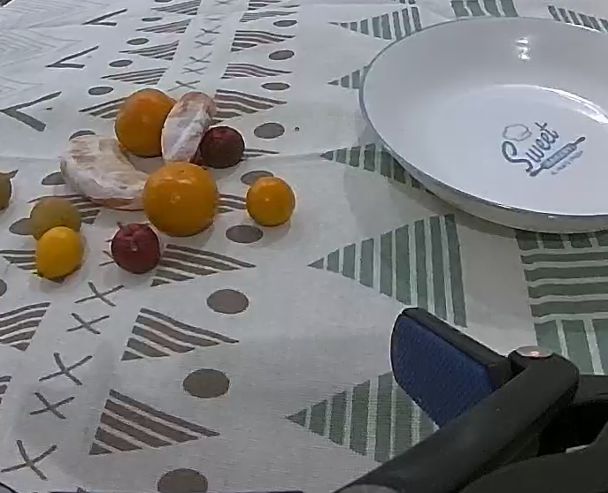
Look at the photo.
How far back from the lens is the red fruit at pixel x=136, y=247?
Approx. 12in
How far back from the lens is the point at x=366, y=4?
Approx. 21in
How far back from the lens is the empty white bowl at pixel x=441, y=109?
Approx. 15in
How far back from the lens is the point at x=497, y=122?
Approx. 15in
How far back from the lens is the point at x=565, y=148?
Approx. 14in
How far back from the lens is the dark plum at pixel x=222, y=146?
Approx. 14in
